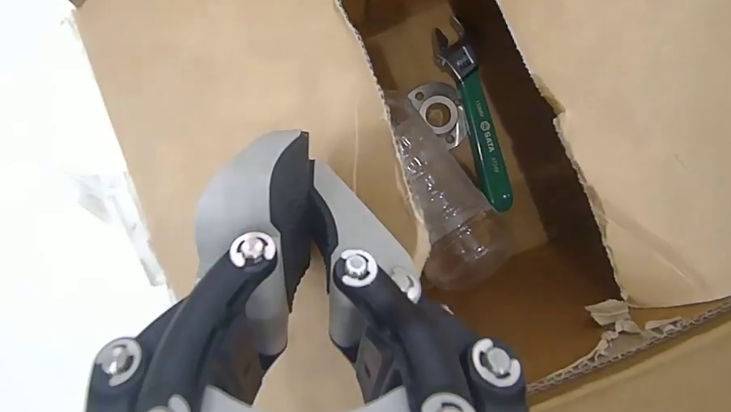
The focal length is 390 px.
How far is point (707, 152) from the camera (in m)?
0.148
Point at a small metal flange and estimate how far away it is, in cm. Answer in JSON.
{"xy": [440, 113], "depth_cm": 31.6}
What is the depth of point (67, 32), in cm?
35.7
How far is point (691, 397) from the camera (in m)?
0.138
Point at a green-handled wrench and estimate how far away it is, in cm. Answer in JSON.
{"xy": [481, 138], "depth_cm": 30.3}
